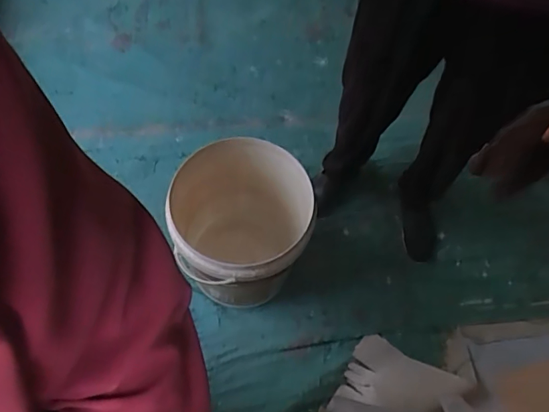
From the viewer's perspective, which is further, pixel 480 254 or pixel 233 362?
pixel 480 254

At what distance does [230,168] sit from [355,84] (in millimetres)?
349

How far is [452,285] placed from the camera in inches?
51.45

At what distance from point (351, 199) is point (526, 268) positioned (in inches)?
18.36

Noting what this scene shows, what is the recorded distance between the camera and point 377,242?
4.528 ft

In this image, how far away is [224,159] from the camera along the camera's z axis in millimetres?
1171

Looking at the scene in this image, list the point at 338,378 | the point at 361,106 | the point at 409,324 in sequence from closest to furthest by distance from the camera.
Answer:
the point at 361,106
the point at 338,378
the point at 409,324

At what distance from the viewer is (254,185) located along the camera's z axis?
1209 millimetres

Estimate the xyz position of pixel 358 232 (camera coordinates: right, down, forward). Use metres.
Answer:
(0.236, 0.076, 1.399)

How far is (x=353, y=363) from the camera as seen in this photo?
3.897 ft

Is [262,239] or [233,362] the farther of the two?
[262,239]

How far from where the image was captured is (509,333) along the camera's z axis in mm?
1253

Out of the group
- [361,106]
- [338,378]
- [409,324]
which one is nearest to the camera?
[361,106]

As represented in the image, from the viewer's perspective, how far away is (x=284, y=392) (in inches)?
45.84

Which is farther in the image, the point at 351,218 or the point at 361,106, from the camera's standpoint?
the point at 351,218

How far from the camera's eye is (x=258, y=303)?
1.25m

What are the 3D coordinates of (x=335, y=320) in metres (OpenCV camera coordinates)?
(0.154, 0.291, 1.245)

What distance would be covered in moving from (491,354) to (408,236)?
34.4 centimetres

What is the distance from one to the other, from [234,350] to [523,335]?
71.4 cm

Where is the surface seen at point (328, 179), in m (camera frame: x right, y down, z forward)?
(0.148, -0.072, 1.377)

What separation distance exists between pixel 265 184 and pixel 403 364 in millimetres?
542

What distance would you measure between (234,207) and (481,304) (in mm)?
681

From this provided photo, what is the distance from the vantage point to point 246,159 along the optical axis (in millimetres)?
1141
